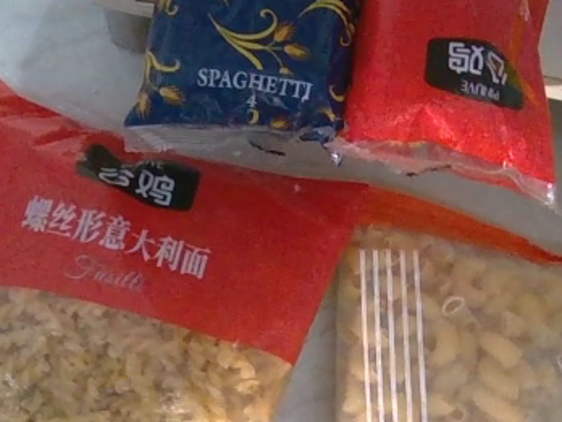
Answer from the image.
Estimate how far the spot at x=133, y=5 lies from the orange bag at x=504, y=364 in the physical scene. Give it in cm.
20.7 cm.
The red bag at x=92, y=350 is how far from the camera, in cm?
23.4 cm.
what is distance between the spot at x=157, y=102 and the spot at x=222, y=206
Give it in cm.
5.6 cm.
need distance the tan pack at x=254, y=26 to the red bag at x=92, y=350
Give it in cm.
13.2 cm.
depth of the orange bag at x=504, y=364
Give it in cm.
25.4 cm.
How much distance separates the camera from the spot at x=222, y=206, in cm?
26.0 cm.
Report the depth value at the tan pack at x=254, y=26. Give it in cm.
22.4 cm.
